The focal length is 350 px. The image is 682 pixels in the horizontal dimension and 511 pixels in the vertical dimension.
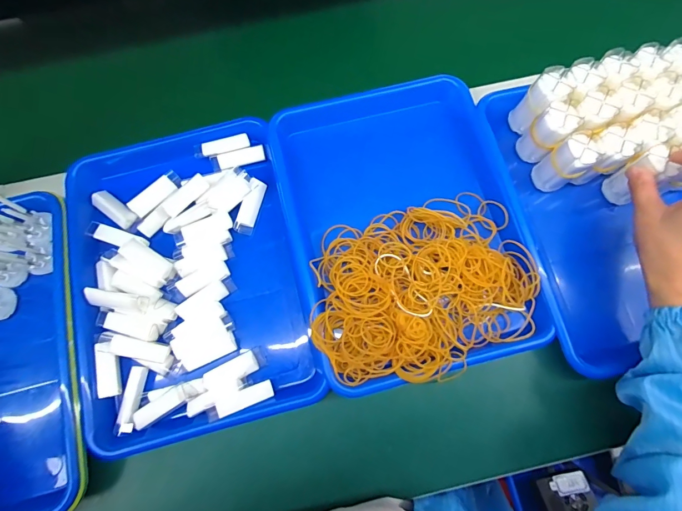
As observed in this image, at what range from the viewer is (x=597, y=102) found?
0.36 m

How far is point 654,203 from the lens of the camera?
33.1 cm

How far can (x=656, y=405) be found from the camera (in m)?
0.29

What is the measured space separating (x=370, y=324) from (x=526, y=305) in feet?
0.55

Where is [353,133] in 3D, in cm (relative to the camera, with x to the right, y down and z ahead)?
(1.6, -15.6, 44.8)

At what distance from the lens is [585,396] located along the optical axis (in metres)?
0.35

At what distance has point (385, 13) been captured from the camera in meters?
0.77

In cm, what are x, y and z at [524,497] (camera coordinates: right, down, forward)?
(29.7, 39.2, 56.9)

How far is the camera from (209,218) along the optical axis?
39.8 cm

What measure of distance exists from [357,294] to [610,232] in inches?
12.27

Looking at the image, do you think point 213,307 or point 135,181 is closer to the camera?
point 213,307

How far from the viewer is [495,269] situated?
0.36 meters

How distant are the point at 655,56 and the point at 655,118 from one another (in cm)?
7.7

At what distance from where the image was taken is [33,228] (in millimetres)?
402

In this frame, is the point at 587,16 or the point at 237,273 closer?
the point at 237,273

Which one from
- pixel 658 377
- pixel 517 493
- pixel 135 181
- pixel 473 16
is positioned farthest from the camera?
pixel 473 16

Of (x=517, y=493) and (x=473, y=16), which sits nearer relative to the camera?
(x=517, y=493)

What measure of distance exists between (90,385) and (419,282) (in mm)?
353

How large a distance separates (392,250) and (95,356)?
0.33 metres

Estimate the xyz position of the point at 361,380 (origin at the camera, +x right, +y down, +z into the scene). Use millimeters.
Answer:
(20, 124, 351)

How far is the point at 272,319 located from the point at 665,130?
455 mm

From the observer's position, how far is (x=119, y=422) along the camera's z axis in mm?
354

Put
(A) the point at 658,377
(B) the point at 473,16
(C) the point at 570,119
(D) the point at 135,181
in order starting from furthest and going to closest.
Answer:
(B) the point at 473,16 → (D) the point at 135,181 → (C) the point at 570,119 → (A) the point at 658,377
